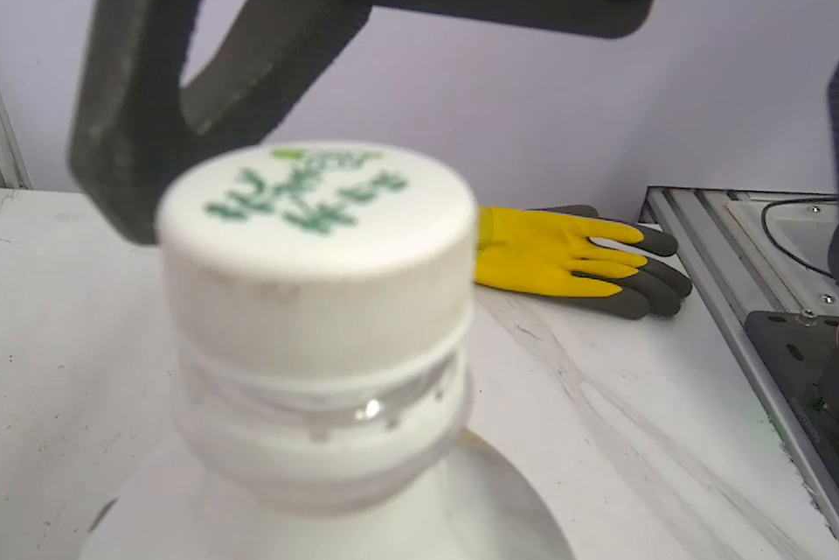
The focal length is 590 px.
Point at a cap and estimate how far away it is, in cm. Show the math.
Position in the image: (318, 241)
Edges: (164, 269), (473, 269)
Size in pixels = 473 - 164 = 309 px
Physical size ≈ 2.7 cm
Distance from the camera = focal length × physical size / size in pixels = 590 × 2.7 / 309 = 5.2 cm
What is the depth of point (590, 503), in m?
0.311
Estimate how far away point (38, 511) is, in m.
0.316
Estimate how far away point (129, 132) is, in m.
0.062
